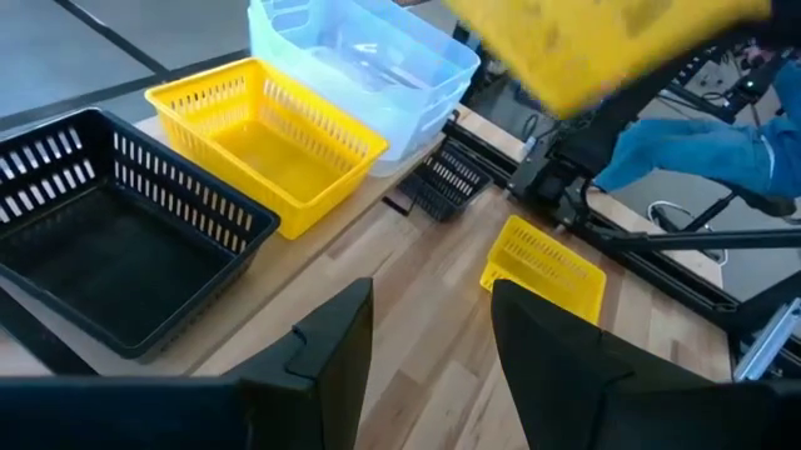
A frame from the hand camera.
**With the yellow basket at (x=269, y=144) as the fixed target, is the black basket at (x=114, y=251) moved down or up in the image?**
up

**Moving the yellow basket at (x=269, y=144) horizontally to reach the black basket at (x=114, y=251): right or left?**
left

